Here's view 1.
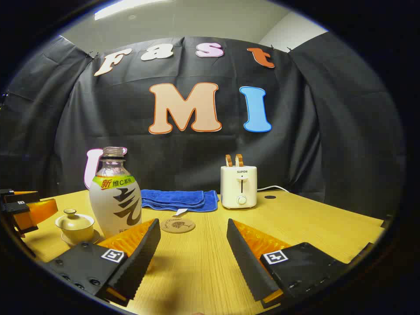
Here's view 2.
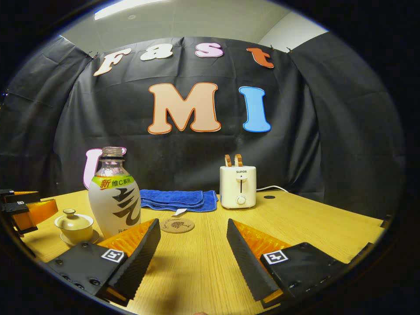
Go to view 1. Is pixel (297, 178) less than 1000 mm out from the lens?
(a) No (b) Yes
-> b
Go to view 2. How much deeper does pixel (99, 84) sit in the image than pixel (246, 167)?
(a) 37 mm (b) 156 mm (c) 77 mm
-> b
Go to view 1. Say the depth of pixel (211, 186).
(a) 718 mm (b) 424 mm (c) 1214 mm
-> a
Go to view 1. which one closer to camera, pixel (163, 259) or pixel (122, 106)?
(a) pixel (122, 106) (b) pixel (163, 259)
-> b
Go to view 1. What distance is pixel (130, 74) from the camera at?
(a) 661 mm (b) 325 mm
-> a
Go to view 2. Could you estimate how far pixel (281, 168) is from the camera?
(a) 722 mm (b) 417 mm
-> a
